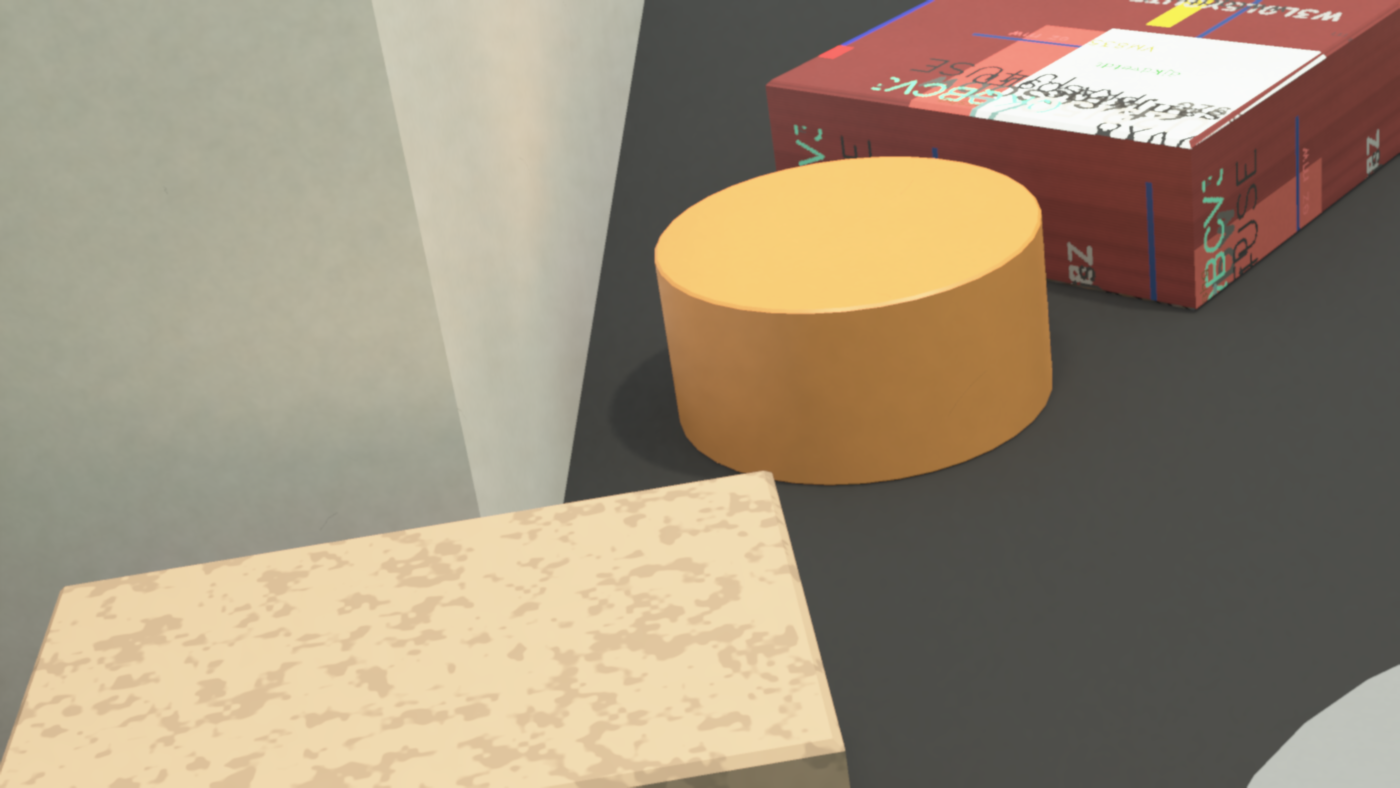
Estimate the distance between the camera and point (x=573, y=432).
Answer:
30.2 centimeters
Between point (x=247, y=123) and the cylinder @ (x=857, y=319), how much farther out is the latter?
Answer:
6.1 centimeters
How far is point (x=1331, y=73) from me, looking through this camera?
Answer:
32.6 centimeters
Given point (x=734, y=359) and point (x=709, y=550), return the one closer to the camera.
Answer:
point (x=709, y=550)
